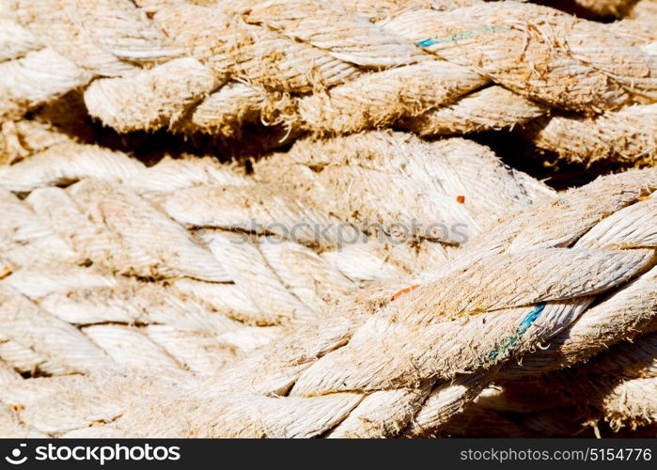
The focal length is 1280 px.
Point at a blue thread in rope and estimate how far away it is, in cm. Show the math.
Pixel: (461, 36)
Opposite edges: (417, 44), (509, 28)
Apparent size = sqrt((509 - 417)**2 + (44 - 28)**2) = 93 px
Physical size ~ 4.5 cm
Distance from the camera = focal length * physical size / apparent size = 1280 * 4.5 / 93 = 61.9 cm
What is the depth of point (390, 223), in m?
0.65
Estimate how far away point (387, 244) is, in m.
0.66
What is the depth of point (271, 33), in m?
0.63
